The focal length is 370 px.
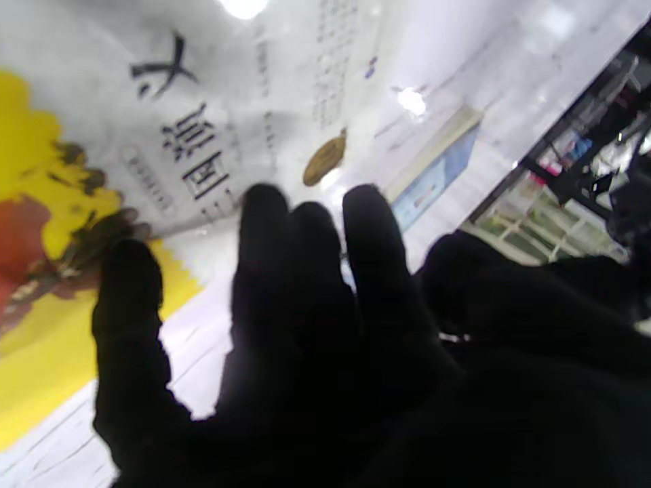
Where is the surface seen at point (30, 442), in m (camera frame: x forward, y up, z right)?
(0.160, -0.094, -0.140)

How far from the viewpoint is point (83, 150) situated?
0.087 m

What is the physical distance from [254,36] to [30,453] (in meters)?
0.214

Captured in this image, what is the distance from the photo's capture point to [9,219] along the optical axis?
0.274ft

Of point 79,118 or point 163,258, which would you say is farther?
point 163,258

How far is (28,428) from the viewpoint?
5.91 inches

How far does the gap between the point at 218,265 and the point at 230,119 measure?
8.6 centimetres

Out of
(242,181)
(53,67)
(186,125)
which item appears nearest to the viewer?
(53,67)

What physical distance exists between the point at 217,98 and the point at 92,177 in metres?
0.043

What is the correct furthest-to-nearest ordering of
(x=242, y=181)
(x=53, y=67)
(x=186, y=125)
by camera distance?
(x=242, y=181) → (x=186, y=125) → (x=53, y=67)

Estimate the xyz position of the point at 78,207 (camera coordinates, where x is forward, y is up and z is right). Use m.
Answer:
(0.097, 0.010, -0.069)

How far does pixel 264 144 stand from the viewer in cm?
14.5

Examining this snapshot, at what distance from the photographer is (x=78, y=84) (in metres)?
0.076

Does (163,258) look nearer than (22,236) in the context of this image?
No

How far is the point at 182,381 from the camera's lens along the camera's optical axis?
261 mm

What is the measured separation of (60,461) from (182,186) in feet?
0.630

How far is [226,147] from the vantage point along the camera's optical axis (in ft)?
0.420

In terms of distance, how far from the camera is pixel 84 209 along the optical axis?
9.9cm

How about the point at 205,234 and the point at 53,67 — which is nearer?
the point at 53,67

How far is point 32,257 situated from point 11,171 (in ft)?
0.098

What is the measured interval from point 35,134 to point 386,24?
134mm

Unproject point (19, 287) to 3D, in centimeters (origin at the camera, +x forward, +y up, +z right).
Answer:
(9.8, -1.3, -8.9)

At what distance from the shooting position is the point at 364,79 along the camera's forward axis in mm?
169
